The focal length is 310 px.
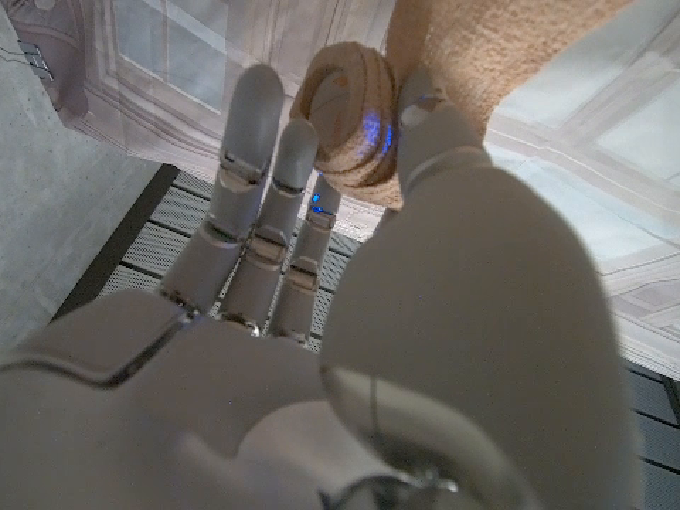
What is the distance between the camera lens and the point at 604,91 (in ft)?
0.955

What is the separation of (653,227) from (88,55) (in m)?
0.760

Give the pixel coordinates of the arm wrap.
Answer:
(350, 105)

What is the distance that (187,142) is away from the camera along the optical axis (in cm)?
44.9

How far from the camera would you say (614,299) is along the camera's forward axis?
518 mm

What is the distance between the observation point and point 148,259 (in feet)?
3.629

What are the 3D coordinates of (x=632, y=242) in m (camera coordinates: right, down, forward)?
(0.344, -0.012, 0.418)

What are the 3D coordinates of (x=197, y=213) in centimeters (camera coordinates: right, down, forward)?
(-61.0, -16.3, 128.4)

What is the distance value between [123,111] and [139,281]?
30.43 inches

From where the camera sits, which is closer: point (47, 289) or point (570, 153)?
point (570, 153)

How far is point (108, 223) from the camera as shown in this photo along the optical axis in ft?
3.453

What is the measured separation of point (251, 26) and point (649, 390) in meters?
2.318

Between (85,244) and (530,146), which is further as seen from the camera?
(85,244)

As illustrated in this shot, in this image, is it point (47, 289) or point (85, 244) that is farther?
point (85, 244)

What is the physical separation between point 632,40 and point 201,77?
410 mm

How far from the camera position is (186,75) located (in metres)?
0.391

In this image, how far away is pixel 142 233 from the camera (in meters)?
1.144

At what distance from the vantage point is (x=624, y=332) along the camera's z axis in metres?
0.568
